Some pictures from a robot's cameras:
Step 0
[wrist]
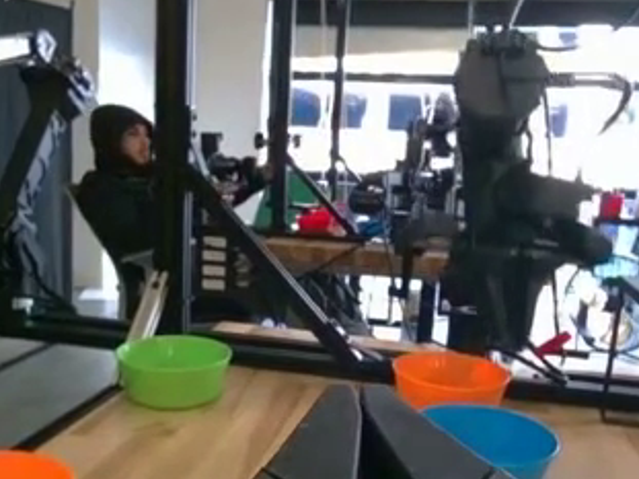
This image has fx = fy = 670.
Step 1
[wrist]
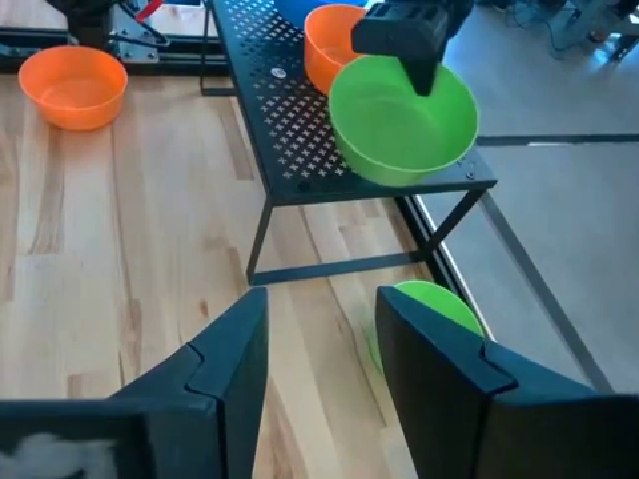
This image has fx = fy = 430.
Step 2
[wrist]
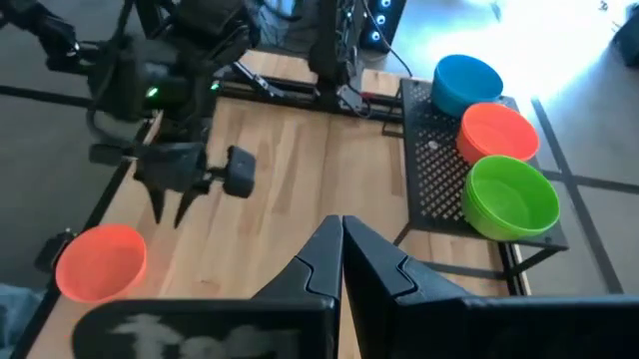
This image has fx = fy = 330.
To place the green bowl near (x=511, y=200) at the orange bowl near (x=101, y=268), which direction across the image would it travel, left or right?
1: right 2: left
2
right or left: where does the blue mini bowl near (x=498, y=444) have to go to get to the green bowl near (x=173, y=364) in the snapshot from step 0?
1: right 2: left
2
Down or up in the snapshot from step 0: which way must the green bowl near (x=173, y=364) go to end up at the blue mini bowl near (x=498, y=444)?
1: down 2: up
1
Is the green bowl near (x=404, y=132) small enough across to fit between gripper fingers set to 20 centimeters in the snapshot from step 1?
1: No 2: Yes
2
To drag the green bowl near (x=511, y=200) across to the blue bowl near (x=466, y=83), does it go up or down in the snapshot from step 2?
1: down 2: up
2
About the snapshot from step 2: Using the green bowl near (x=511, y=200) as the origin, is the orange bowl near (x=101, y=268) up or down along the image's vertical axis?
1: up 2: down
2
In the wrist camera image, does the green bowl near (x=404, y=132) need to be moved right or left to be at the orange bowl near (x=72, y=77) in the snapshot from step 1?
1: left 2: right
1
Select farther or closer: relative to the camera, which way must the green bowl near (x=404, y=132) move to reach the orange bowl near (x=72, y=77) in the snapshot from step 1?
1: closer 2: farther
2
